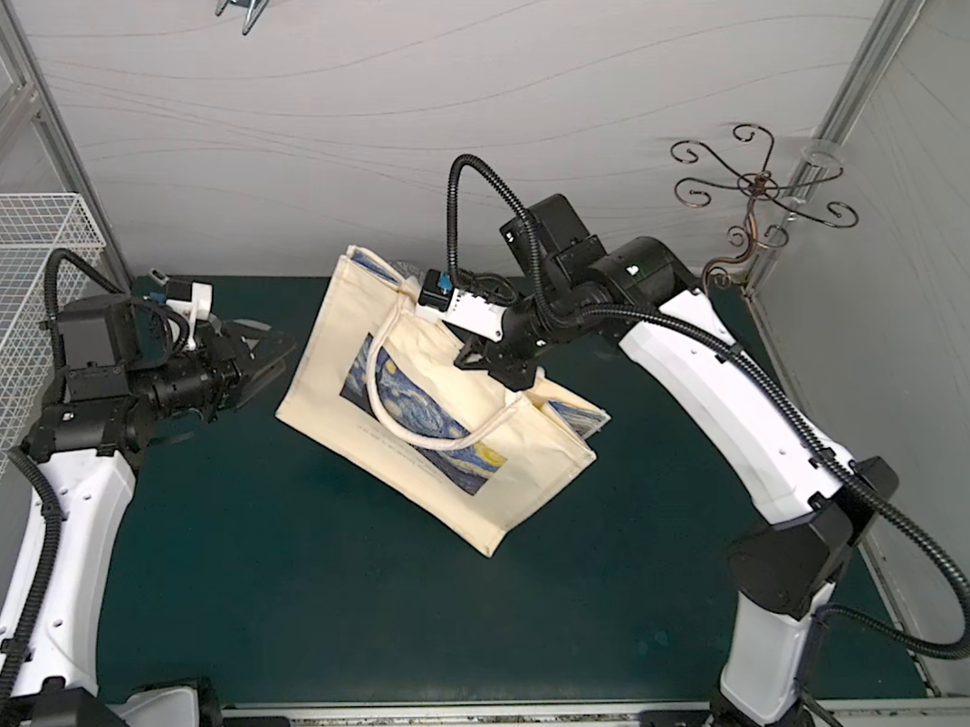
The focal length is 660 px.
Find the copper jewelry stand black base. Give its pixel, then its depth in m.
(763, 184), 0.910 m
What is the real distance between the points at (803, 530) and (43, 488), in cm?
54.5
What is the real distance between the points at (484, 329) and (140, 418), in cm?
32.6
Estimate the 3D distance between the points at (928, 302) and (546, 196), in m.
0.617
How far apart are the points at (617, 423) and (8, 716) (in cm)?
58.0
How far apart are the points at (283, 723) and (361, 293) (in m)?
0.506
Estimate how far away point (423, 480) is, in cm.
91.4
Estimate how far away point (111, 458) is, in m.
0.514
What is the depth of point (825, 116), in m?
1.021
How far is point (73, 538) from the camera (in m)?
0.465
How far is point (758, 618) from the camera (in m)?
0.567
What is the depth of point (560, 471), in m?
0.733
